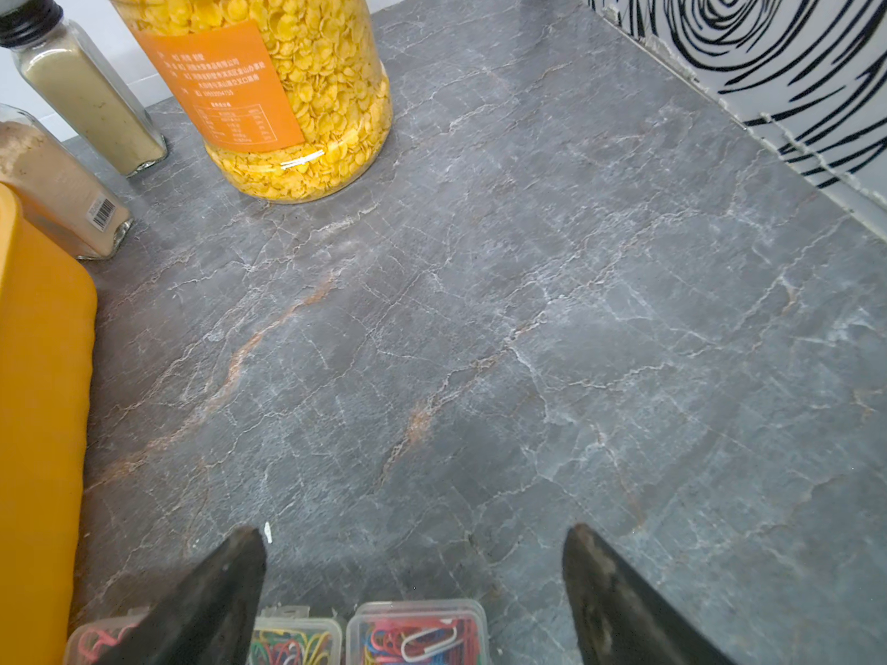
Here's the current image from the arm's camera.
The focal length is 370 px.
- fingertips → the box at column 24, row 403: 19.1 centimeters.
